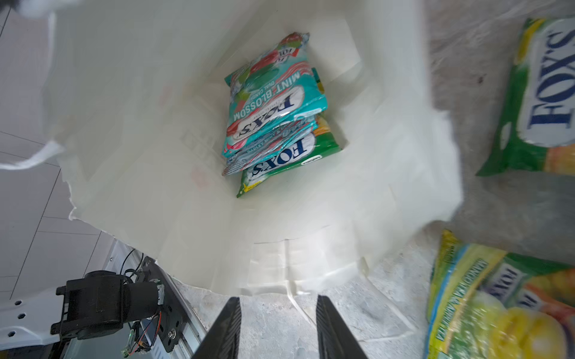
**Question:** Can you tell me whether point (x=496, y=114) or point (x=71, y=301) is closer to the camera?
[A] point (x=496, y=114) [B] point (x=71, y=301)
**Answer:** A

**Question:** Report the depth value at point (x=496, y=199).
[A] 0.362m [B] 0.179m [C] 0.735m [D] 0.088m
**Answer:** B

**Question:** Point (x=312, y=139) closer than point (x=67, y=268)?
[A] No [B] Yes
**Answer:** B

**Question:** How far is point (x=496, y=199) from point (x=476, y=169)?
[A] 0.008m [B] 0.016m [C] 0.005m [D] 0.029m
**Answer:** D

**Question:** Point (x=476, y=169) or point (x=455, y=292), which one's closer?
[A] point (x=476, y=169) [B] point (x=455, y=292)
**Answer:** B

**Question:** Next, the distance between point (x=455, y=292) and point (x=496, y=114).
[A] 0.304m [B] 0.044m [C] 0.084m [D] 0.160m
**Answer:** D

